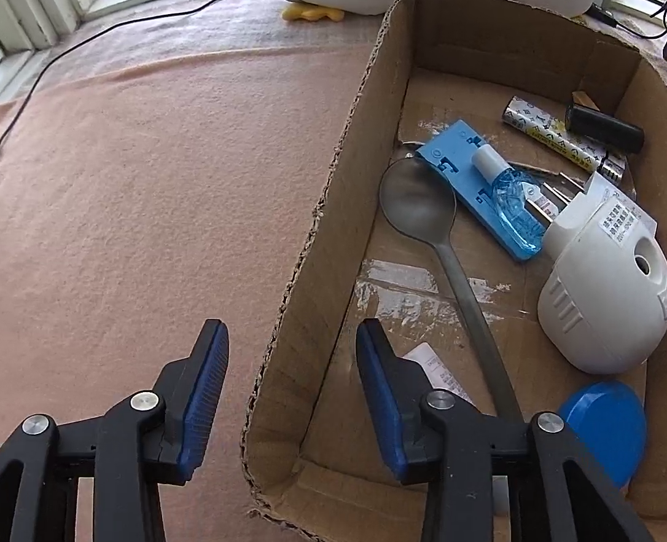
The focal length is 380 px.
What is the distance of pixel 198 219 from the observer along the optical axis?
190 mm

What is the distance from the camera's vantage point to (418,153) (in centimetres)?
18.1

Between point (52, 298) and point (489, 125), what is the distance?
275mm

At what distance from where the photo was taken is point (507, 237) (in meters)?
0.162

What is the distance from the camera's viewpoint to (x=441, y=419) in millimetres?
75

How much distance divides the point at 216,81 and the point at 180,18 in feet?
0.532

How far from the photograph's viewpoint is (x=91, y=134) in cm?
23.3

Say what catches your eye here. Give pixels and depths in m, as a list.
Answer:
- peach felt cover [128, 192]: 0.203 m

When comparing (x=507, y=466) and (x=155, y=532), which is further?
(x=507, y=466)

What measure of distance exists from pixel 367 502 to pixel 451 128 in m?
0.179

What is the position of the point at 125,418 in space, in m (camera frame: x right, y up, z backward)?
(-0.043, -0.033, -0.068)

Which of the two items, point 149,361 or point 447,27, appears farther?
point 447,27

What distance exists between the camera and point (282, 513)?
0.255ft

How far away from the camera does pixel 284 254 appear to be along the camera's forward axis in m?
0.178

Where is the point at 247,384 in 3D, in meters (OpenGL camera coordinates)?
(-0.035, -0.049, -0.152)

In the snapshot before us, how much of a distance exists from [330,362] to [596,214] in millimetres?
117

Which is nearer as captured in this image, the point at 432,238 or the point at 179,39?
the point at 432,238

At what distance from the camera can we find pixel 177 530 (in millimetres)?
123
